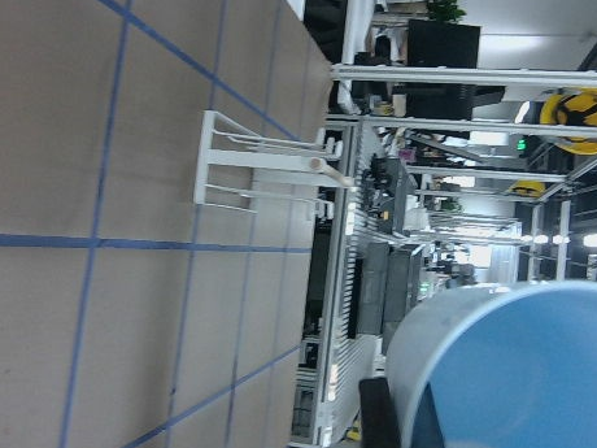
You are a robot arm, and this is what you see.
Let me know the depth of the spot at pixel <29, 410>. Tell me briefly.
About 560 millimetres.
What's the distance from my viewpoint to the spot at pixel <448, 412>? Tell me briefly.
Maybe 202 millimetres.
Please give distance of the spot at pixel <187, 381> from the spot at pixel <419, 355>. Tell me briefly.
I get 783 millimetres.
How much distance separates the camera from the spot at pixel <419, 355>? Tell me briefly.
Its depth is about 150 millimetres.
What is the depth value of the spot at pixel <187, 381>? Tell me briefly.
886 millimetres from the camera.
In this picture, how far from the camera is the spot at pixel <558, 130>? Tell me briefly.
1868 millimetres from the camera.
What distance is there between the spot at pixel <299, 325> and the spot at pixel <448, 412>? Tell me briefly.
I get 1309 millimetres.
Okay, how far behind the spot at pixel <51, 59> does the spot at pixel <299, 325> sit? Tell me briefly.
It's 959 millimetres deeper.
